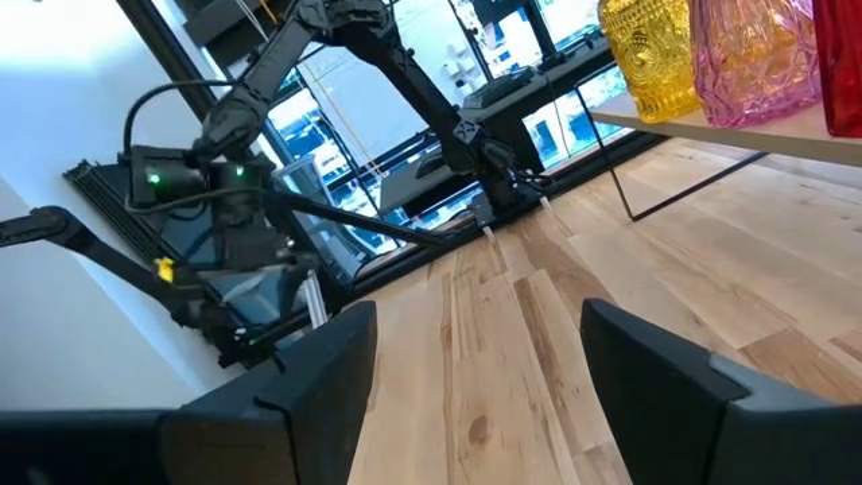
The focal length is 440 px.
lateral and vertical fingertip move to the pink vase at [752, 34]	15cm right / 8cm up
the amber-yellow vase at [644, 24] sideways distance from gripper	14cm right
the pink vase at [752, 34] forward distance from tips along the tool axis	15cm
measured depth of the amber-yellow vase at [644, 24]	31cm
Tool tip up/down in camera frame to the amber-yellow vase at [644, 24]	up
